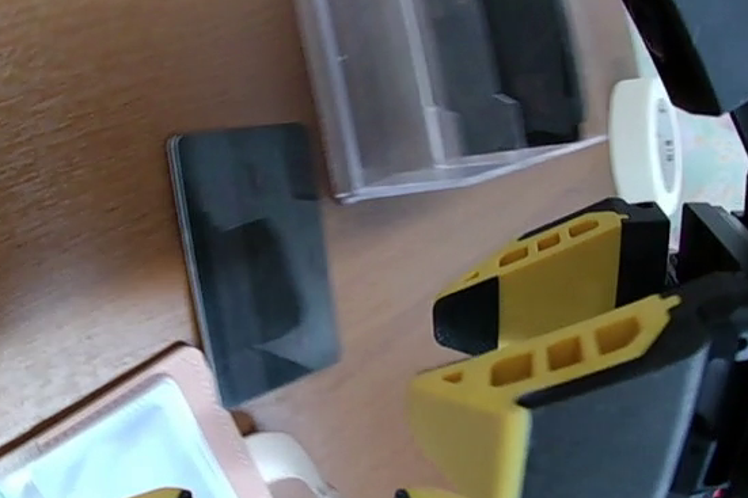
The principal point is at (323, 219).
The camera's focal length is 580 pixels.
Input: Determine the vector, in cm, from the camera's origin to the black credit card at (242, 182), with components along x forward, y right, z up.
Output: (17.8, -1.7, 1.2)
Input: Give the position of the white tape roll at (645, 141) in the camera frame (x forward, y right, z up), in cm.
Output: (36.5, 26.0, 5.9)
